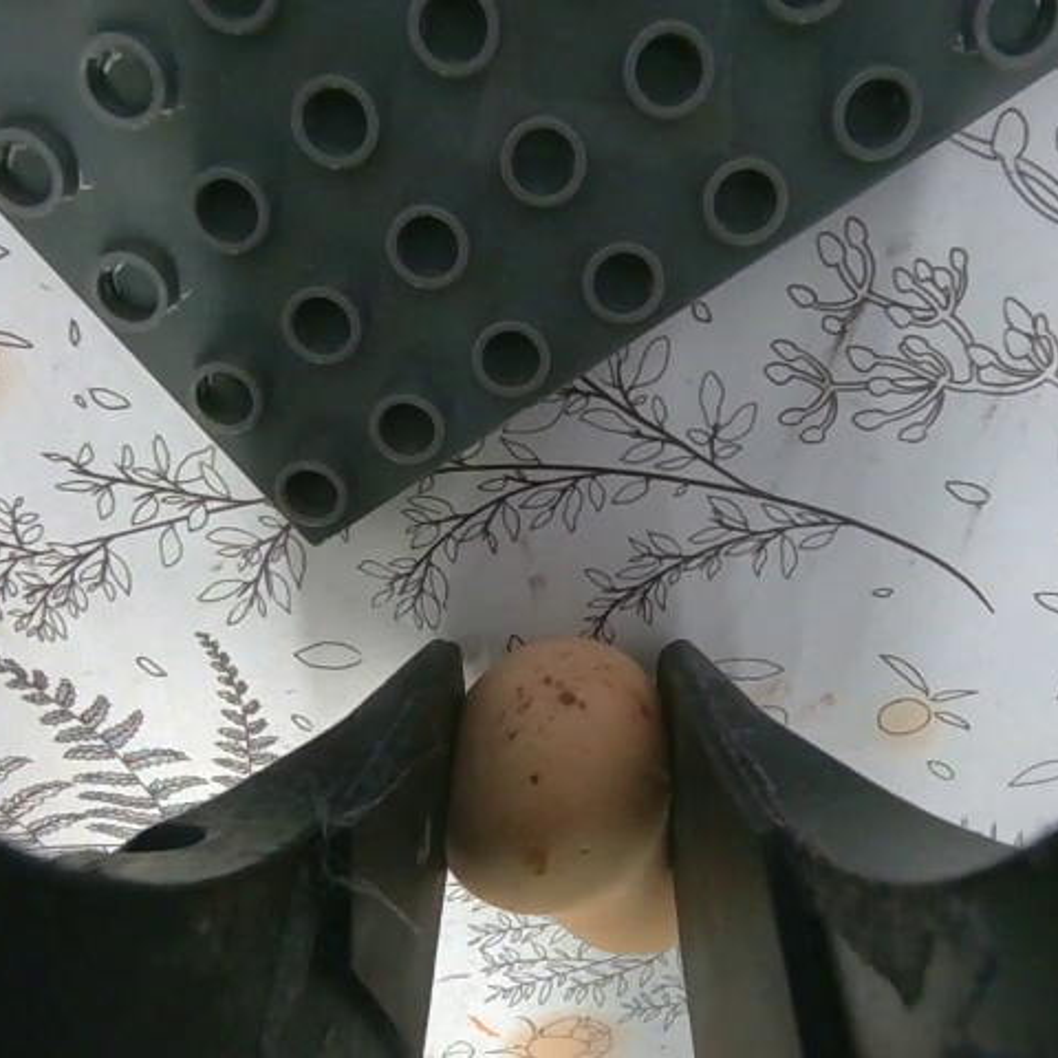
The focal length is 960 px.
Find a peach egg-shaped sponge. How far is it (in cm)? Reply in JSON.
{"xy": [558, 772], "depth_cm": 12.4}
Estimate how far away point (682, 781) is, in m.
0.108
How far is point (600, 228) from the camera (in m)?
0.110
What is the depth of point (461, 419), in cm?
12.1
